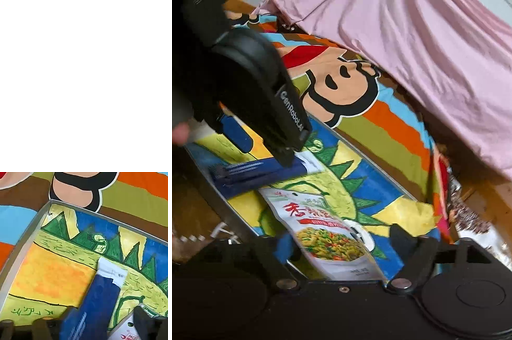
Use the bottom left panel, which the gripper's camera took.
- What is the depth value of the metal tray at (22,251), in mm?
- I'd estimate 215 millimeters.
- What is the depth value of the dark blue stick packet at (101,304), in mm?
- I'd estimate 204 millimeters.
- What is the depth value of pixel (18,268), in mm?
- I'd estimate 209 millimeters.
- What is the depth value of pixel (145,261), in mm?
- I'd estimate 298 millimeters.
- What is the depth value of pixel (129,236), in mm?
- I'd estimate 306 millimeters.
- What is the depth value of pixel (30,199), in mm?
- I'd estimate 254 millimeters.
